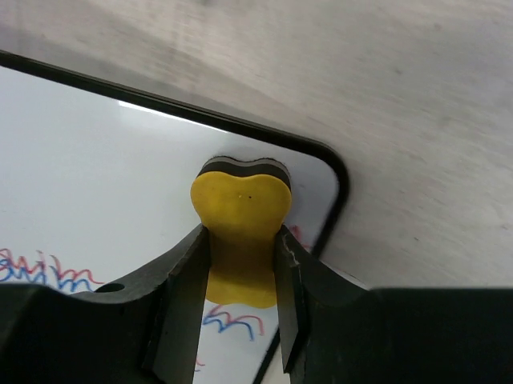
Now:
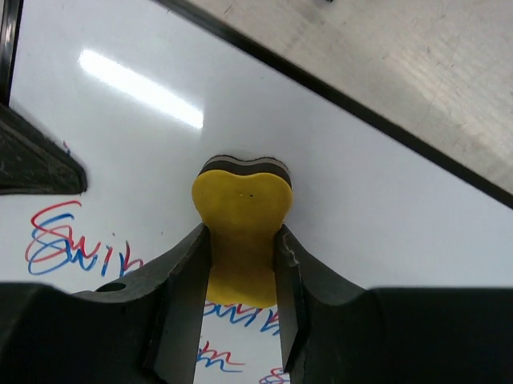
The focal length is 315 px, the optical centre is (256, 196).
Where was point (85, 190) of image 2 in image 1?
moved
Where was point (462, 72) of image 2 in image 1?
out of view
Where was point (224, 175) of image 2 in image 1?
moved
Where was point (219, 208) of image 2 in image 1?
moved
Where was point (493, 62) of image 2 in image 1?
out of view
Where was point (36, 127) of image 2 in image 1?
out of view
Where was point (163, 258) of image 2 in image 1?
on the gripper
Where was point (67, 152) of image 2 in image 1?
moved
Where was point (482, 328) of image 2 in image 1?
on the gripper
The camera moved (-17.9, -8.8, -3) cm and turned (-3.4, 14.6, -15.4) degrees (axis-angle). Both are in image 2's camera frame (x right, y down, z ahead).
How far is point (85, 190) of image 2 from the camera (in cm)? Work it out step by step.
Same point in image 1: it moved, so can't triangulate
Estimated depth ≈ 14.4 cm
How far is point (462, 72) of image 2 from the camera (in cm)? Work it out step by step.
Same point in image 1: out of view, so can't triangulate
Estimated depth ≈ 15.8 cm
